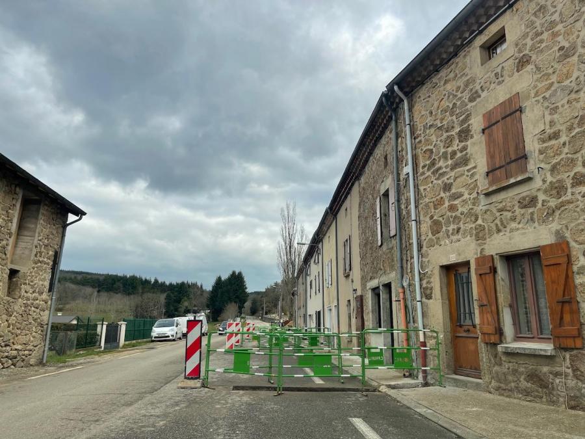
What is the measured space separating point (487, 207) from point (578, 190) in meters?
1.62

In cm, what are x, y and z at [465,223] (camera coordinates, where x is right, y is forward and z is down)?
(330, 775, 7)

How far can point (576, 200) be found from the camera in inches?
227

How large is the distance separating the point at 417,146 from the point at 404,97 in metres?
1.30

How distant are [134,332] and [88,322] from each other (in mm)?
9092

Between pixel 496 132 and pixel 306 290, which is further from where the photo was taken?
pixel 306 290

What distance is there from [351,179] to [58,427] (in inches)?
553

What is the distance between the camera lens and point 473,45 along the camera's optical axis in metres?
7.89

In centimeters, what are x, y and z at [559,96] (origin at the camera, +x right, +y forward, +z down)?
(404, 616, -186)

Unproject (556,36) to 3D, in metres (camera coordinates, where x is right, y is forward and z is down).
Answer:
(4.08, 6.31, -2.83)

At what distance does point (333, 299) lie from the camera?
21.6 m

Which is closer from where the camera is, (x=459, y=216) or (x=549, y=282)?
(x=549, y=282)

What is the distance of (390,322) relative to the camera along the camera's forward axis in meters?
11.9

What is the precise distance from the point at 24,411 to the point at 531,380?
24.4 feet

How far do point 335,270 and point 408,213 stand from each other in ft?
39.2

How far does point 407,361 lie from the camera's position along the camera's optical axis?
838 cm

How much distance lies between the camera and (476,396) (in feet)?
21.8

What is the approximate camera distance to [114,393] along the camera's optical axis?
7.27m

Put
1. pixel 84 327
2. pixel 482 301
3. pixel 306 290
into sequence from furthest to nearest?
1. pixel 306 290
2. pixel 84 327
3. pixel 482 301

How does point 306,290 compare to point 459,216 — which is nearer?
point 459,216

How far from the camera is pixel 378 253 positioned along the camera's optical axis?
1223cm

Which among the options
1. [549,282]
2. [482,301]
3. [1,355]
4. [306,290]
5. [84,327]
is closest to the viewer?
[549,282]

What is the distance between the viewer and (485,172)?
739cm
